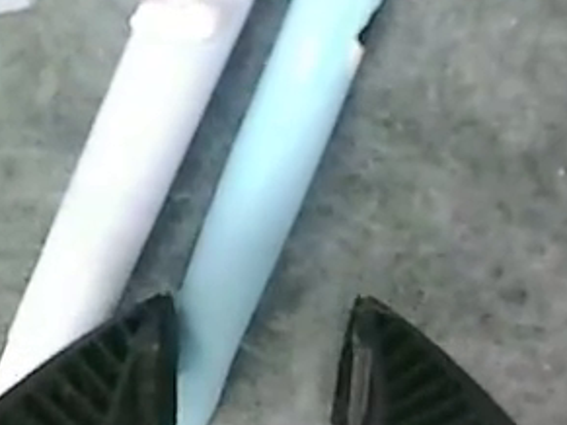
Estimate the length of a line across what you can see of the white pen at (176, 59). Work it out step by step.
True size ≈ 1.3 cm
Endpoints: (129, 38), (216, 78)
Apparent size = √((216 - 129)² + (78 - 38)²) = 96 px
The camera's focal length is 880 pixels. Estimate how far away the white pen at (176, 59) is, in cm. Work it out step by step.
Distance from the camera = focal length · true size / apparent size = 880 · 1.3 / 96 = 11.9 cm
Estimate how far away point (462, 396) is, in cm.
10.9
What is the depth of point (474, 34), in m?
0.118
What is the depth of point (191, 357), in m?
0.133
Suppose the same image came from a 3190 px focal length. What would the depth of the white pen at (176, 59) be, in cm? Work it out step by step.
Distance from the camera = focal length · true size / apparent size = 3190 · 1.3 / 96 = 43.2 cm
